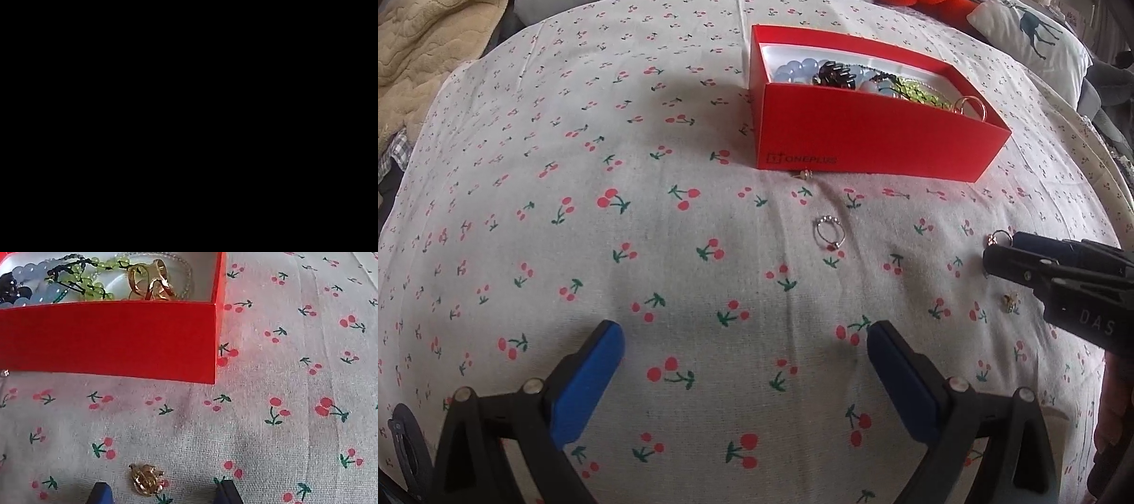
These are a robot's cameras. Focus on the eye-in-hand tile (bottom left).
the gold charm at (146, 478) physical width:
0.6 in
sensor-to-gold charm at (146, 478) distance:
5.0 in
